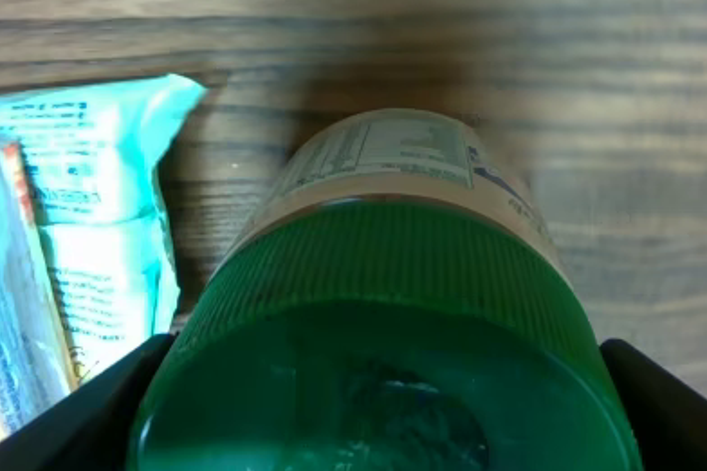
[INFO] fingertip distance (the green-lidded jar): 3.4 cm.
[INFO] the mint-green packet lateral side: Left.
[INFO] gripper advance to level with the mint-green packet: 4.2 cm.
